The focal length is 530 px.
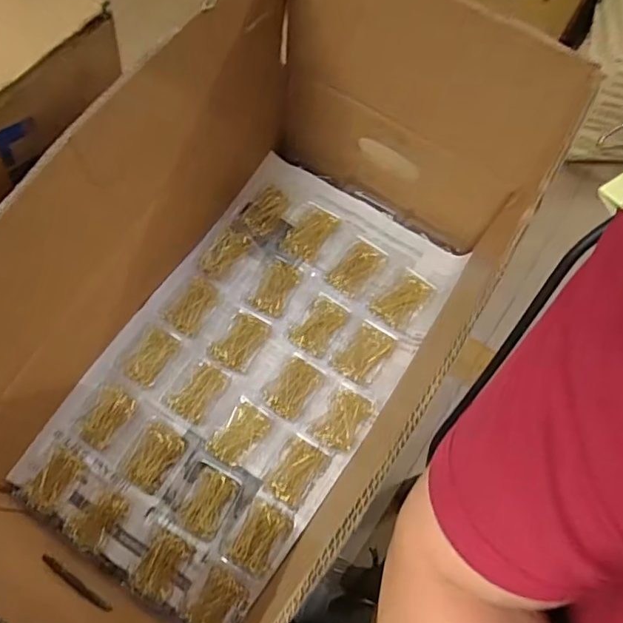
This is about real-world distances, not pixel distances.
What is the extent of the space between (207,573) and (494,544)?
1.471ft

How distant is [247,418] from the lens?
62.0 cm

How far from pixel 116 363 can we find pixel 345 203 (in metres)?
0.376

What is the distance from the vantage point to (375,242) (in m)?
0.745

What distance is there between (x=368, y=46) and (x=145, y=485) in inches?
21.26

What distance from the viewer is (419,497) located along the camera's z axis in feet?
0.864

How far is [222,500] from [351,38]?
1.712 feet

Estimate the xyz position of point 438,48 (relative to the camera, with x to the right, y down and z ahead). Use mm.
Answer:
(119, -251, 562)

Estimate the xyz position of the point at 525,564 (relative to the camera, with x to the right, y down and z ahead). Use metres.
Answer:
(0.083, 0.100, 0.209)

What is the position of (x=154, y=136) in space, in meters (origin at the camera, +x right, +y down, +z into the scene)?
(-0.167, -0.182, 0.567)

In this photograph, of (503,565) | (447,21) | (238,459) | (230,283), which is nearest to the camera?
(503,565)

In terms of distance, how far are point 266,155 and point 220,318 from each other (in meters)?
0.269

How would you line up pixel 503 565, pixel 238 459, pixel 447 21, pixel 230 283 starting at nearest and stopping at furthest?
pixel 503 565
pixel 447 21
pixel 238 459
pixel 230 283

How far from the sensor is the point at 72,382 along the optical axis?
0.592 metres

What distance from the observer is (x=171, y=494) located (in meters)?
0.583

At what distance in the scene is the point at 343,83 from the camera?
66.9cm

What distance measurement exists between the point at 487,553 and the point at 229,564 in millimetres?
404

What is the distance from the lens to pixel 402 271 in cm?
71.6

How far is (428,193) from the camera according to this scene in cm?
72.8

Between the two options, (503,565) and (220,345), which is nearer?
(503,565)

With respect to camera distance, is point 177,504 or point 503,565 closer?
point 503,565

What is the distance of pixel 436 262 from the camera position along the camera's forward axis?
736mm

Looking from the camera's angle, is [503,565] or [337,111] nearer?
[503,565]
